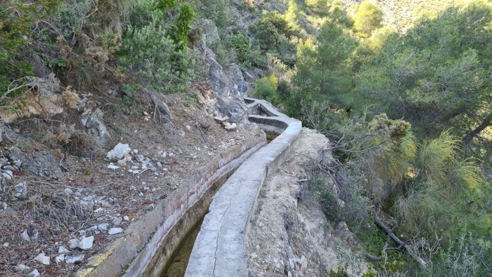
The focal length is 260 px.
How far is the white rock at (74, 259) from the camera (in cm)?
310.4
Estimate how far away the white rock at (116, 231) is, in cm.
364.5
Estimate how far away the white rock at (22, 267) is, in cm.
281.4
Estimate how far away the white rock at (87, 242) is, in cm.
331.1
